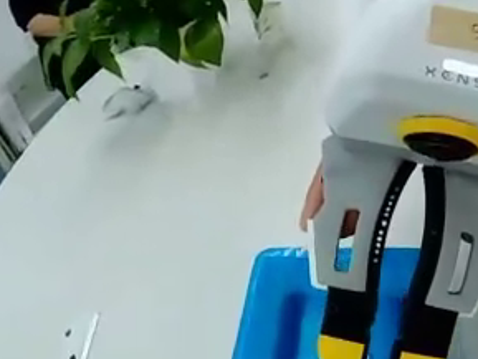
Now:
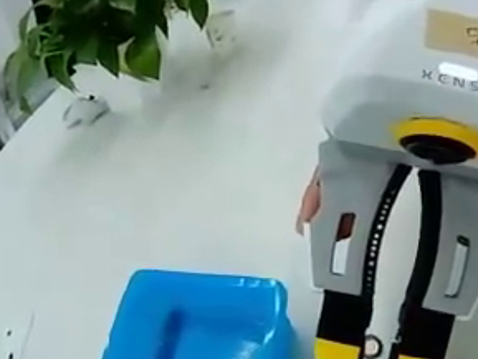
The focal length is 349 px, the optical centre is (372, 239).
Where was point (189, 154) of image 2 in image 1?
[267, 139]
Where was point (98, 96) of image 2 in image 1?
[144, 86]
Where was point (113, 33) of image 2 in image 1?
[173, 16]
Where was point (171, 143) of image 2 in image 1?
[241, 129]
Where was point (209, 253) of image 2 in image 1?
hidden
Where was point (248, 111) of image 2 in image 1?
[321, 98]
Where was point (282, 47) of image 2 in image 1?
[332, 38]
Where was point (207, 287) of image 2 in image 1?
hidden
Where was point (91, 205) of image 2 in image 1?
[158, 193]
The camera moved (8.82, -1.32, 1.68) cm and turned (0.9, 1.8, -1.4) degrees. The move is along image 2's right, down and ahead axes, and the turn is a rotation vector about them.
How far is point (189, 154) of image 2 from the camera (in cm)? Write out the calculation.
Same point in image 1: (267, 139)
Lens distortion: too large to triangulate
Depth ≈ 37.3 cm
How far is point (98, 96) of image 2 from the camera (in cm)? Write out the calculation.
Same point in image 1: (144, 86)
Lens distortion: too large to triangulate
Depth ≈ 45.0 cm
